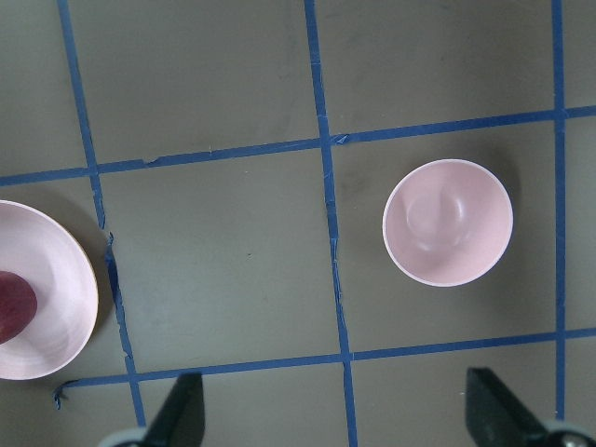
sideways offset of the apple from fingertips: 30 cm left.
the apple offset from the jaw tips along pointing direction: 27 cm.
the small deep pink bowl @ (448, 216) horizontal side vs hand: Right.
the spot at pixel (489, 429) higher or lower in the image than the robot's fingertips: Lower.
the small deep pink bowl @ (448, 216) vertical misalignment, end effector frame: 4 cm up.
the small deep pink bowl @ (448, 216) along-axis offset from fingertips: 29 cm.
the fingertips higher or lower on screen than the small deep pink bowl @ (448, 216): Lower.
